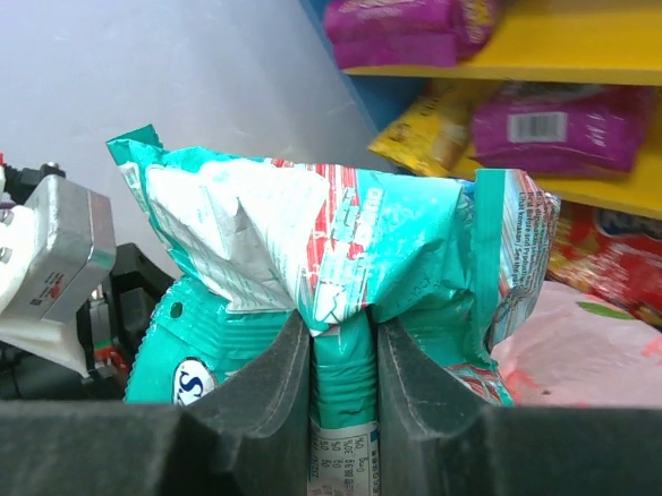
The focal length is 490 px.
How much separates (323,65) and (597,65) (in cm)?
44.2

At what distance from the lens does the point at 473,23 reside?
373 millimetres

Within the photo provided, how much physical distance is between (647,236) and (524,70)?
22.6 centimetres

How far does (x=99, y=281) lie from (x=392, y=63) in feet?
1.06

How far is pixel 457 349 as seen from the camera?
12.8 cm

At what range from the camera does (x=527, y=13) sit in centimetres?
39.2

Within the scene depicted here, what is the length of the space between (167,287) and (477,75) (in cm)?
28.8

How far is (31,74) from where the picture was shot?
1.734 feet

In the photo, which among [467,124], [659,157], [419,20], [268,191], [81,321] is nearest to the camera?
[268,191]

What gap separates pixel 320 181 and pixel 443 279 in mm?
39

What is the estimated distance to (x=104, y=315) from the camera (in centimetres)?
22.0

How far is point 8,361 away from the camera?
22.8 cm

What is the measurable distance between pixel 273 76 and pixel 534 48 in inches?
15.27

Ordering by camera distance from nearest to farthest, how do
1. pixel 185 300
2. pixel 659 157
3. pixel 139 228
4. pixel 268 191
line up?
pixel 268 191, pixel 185 300, pixel 659 157, pixel 139 228

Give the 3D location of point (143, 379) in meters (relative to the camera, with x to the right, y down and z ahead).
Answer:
(-0.061, 0.043, 0.162)

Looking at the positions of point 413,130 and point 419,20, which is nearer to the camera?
point 419,20

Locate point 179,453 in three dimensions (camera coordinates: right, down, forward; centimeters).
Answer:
(-1.3, 1.7, 4.2)

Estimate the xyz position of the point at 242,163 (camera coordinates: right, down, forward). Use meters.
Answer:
(-0.024, -0.023, 0.134)

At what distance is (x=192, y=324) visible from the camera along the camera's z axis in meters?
0.15

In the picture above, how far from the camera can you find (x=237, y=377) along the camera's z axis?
93 mm

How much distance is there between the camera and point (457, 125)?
0.51 m

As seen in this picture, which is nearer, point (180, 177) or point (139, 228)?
point (180, 177)

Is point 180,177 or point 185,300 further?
point 185,300
